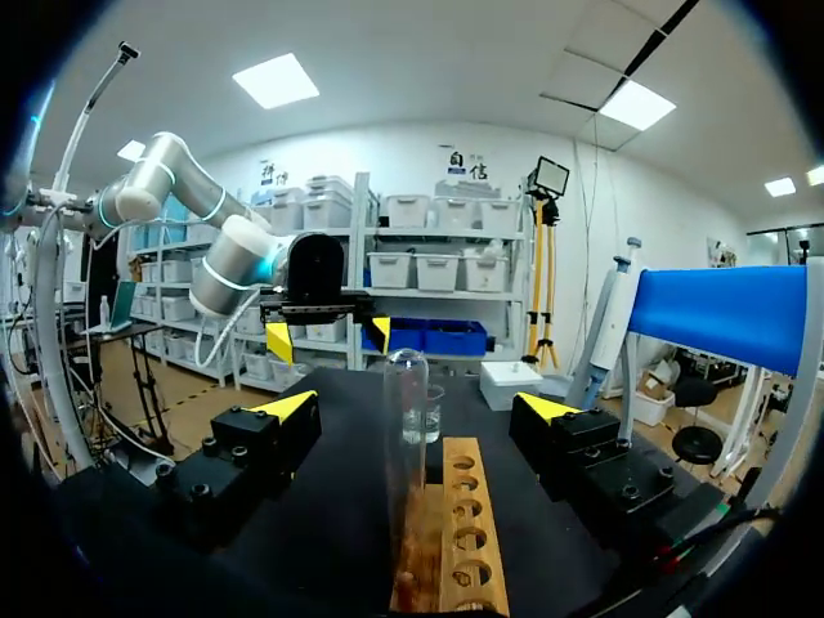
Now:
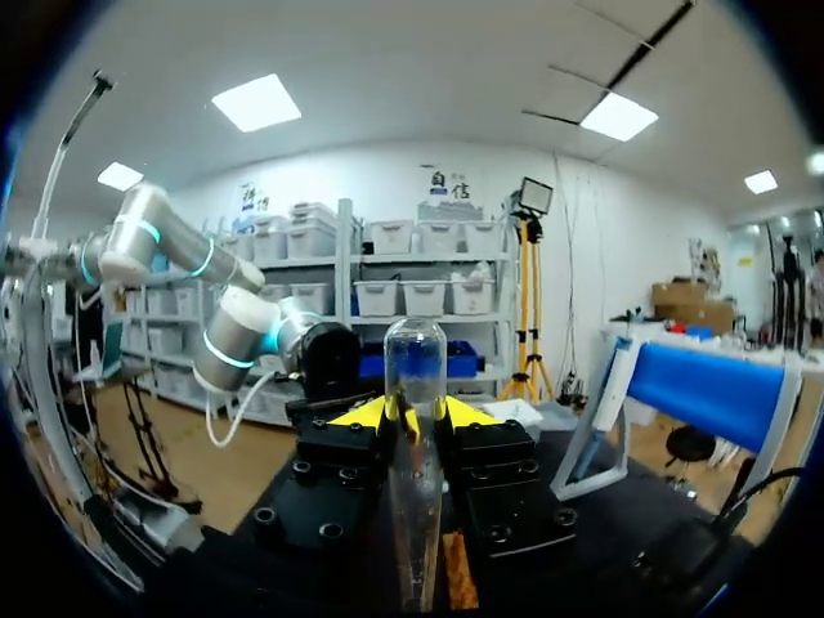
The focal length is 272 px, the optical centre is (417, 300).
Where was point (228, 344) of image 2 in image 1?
[226, 265]
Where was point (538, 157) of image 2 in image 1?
[557, 142]
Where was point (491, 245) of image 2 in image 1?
[506, 224]
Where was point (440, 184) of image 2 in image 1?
[459, 164]
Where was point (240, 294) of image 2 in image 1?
[241, 220]
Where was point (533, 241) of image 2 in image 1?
[549, 223]
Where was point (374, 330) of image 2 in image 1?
[385, 301]
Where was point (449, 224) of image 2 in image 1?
[466, 201]
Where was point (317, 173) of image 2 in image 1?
[336, 150]
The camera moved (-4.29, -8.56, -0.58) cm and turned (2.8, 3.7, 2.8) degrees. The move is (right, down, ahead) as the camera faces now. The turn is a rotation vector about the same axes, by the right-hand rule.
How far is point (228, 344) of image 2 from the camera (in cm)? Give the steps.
In image 1: (226, 265)
Lens distortion: too large to triangulate
Depth by eye: about 32.9 cm
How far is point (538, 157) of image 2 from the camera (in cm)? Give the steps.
In image 1: (557, 142)
Lens distortion: too large to triangulate
Depth by eye: about 235.2 cm
